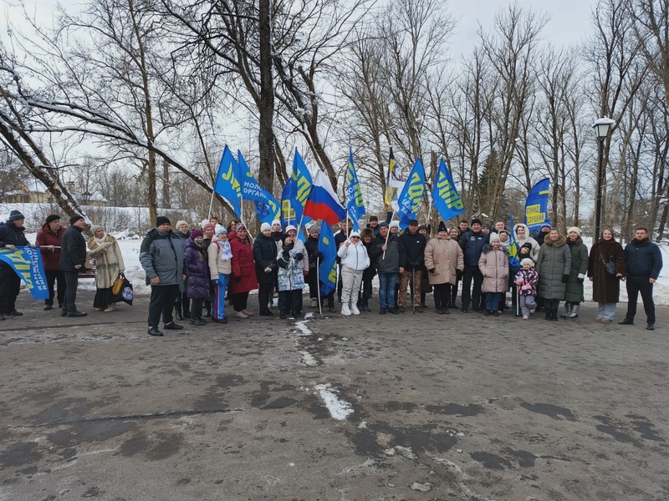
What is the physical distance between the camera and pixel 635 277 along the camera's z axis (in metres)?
7.63

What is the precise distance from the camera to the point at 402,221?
959cm

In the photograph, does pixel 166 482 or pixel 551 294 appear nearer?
pixel 166 482

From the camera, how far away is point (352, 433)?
333cm

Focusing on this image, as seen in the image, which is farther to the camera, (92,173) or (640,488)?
(92,173)

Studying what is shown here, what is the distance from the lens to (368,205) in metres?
25.6

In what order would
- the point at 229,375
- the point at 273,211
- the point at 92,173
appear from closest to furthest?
the point at 229,375 < the point at 273,211 < the point at 92,173

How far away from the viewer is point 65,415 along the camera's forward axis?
364 centimetres

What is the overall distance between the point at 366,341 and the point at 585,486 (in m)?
3.69

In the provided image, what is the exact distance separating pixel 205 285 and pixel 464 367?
4430 millimetres

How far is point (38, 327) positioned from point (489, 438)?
716 cm

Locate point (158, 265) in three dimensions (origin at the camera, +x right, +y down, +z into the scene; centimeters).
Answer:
(-270, 22, 641)

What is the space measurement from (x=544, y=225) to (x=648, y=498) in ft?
26.7

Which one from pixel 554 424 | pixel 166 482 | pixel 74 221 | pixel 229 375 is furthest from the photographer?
pixel 74 221

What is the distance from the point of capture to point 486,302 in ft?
28.4

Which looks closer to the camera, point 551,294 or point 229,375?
point 229,375

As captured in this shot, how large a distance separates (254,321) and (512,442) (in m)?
5.24

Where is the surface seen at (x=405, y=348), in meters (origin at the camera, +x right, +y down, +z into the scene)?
(1.01, 1.39, 5.91)

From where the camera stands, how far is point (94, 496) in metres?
2.51

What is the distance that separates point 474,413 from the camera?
12.5 feet

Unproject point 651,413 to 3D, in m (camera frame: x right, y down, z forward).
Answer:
(2.96, 1.53, 3.91)

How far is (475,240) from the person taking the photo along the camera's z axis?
29.2 ft

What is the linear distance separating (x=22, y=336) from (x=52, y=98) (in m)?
9.10
